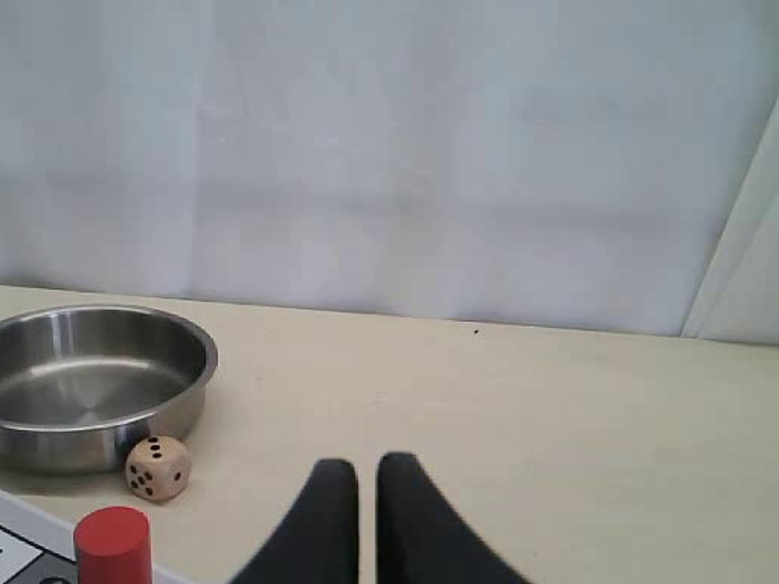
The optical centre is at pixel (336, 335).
Write the position of the die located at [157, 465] relative to the camera as x, y, z, in cm, using the axes x right, y forward, z up.
Answer:
(-10.5, 44.0, -7.6)
